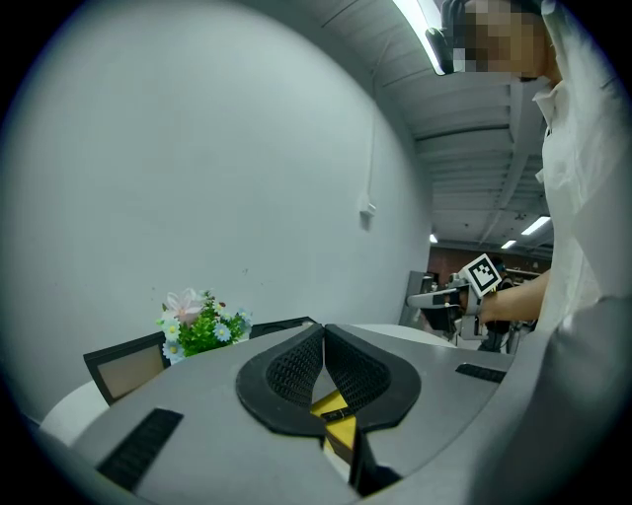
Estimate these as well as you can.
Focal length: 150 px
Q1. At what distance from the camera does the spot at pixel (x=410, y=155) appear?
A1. It's roughly 48.7 in from the lens.

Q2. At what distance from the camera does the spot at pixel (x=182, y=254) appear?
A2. It's roughly 11.6 in from the lens.

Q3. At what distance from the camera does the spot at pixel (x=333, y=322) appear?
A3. It's roughly 26.9 in from the lens.

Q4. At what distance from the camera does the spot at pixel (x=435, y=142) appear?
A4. It's roughly 49.0 in from the lens.

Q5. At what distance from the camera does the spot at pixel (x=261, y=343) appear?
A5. It's roughly 2.9 in from the lens.

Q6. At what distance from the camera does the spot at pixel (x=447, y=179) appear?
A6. It's roughly 72.0 in from the lens.

